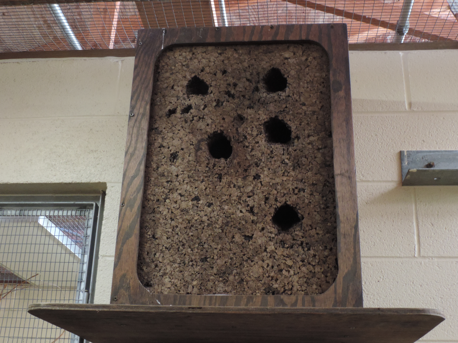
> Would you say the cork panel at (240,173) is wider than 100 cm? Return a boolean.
false
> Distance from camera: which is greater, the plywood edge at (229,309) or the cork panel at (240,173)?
the cork panel
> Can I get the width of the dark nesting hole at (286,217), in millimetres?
around 55 mm
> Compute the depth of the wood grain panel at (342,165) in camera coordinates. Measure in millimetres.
around 1512 mm
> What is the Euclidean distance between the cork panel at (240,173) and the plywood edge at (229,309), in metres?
around 0.363 m
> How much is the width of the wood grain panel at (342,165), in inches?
around 19.5 in
